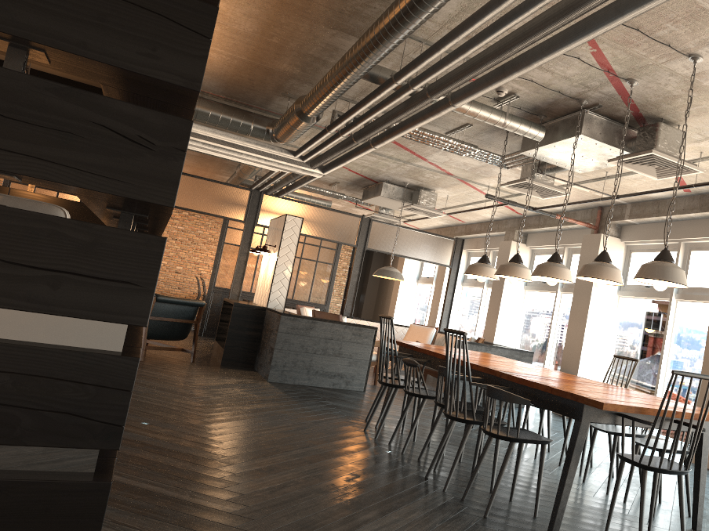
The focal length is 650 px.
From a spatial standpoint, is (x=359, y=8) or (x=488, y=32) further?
(x=359, y=8)

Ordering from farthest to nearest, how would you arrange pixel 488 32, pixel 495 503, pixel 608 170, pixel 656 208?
pixel 656 208 > pixel 608 170 > pixel 495 503 > pixel 488 32

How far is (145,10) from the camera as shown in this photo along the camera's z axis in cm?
231

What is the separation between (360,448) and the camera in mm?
5175

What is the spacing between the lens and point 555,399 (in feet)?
12.6

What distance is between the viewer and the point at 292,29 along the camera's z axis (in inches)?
215

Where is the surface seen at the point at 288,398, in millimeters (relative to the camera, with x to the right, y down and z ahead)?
(-638, 1381, 7200)

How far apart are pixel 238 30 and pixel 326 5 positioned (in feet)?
3.97

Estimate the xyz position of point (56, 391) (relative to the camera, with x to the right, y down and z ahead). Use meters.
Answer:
(-0.84, 0.38, 2.25)

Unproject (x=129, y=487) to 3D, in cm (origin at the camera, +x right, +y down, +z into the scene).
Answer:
(-106, 111, 367)

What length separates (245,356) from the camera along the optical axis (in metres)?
9.35

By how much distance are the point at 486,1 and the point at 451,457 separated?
3404 mm

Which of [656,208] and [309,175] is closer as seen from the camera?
[656,208]

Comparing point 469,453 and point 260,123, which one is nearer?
point 469,453

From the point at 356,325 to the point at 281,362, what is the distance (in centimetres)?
97

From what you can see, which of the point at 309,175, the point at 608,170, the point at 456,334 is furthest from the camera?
the point at 309,175

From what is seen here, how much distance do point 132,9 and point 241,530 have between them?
7.13ft

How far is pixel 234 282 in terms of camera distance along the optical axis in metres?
12.3

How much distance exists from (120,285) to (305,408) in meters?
4.61

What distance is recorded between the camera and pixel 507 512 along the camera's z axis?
151 inches

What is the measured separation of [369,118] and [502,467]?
345cm

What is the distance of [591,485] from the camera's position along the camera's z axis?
15.7 ft

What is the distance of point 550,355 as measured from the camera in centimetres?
1038
